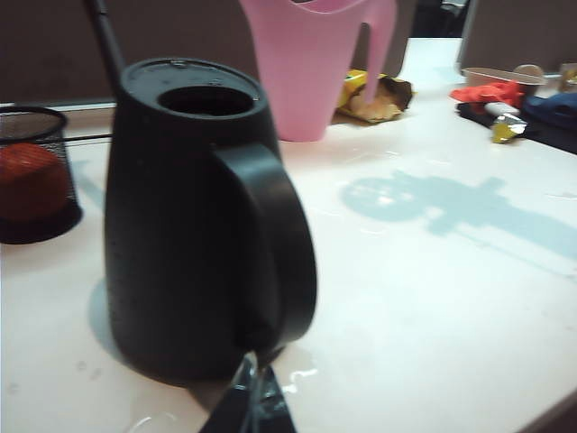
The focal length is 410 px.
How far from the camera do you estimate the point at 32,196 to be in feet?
1.168

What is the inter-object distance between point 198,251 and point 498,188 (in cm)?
47.2

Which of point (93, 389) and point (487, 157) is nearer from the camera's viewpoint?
point (93, 389)

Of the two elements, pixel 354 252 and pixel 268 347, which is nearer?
pixel 268 347

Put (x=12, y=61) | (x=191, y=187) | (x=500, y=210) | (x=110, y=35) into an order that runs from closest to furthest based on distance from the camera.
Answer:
1. (x=191, y=187)
2. (x=110, y=35)
3. (x=500, y=210)
4. (x=12, y=61)

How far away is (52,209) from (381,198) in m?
0.352

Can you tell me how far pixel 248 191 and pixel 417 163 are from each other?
47.4 cm

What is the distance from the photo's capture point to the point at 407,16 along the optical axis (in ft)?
2.927

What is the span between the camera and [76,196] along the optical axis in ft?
1.343

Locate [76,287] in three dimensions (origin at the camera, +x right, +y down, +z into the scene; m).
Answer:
(-0.175, 0.055, 0.327)

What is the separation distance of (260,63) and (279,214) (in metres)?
0.466

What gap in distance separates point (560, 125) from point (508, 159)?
0.790 feet

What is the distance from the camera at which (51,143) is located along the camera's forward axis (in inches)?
14.21

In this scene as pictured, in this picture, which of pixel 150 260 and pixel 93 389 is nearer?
pixel 150 260

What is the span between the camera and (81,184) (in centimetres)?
47.0

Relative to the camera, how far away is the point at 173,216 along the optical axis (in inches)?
8.30

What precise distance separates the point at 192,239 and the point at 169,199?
2.4 cm

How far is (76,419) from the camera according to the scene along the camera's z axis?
0.235 meters

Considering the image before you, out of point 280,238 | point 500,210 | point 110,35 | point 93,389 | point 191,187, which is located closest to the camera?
point 280,238

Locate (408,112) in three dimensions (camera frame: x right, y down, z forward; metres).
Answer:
(0.230, -0.215, 0.837)

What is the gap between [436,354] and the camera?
0.980ft

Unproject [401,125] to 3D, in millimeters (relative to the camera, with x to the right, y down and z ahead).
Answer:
(196, -170, 761)

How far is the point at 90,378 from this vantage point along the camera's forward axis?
258 millimetres
